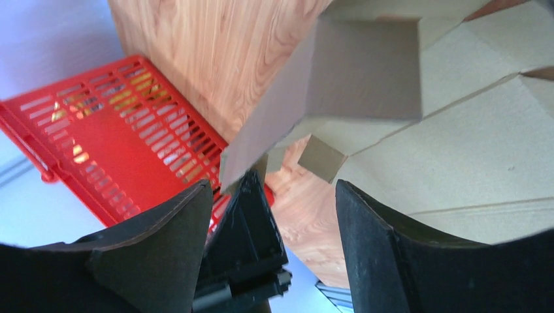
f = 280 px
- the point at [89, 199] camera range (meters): 0.396
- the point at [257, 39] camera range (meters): 0.291
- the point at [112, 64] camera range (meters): 0.488
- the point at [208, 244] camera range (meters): 0.229
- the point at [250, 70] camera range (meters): 0.334
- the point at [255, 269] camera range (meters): 0.218
